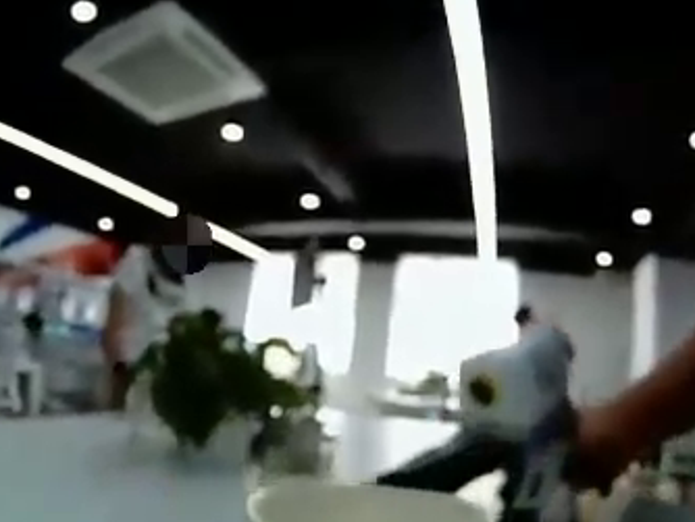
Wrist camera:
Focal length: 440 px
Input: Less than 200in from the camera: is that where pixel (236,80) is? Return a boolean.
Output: true
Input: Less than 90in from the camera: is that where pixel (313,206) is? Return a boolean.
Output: false
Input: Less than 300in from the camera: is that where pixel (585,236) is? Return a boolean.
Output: true
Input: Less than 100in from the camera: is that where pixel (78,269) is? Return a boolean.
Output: false
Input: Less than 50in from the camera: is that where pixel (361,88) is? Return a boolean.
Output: false
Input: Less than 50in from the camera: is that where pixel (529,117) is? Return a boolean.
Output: false
